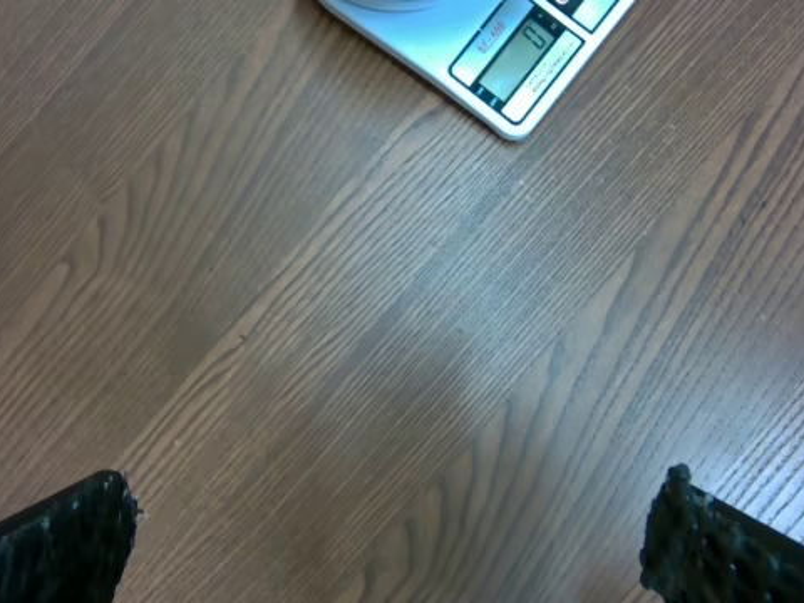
Does the hand's line of travel pass the white scale seen at (501, 51) at a distance of 0.04 m or less? Answer yes or no.

No

how far forward must the claw go to be level with the white scale seen at (501, 51)
Report lengths in m.

0.29 m

